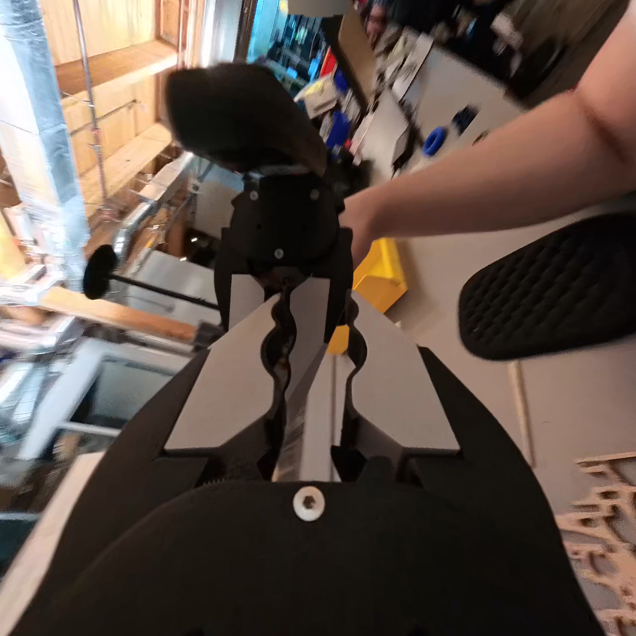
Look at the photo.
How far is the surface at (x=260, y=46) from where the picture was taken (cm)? ~490.8 centimetres.
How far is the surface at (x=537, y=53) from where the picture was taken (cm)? ~130.0 centimetres.
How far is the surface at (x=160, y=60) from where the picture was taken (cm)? ~398.4 centimetres.
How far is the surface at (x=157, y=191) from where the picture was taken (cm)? ~447.4 centimetres.
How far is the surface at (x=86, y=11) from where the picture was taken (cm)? ~293.9 centimetres.
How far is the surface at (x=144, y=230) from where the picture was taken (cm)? ~487.7 centimetres.
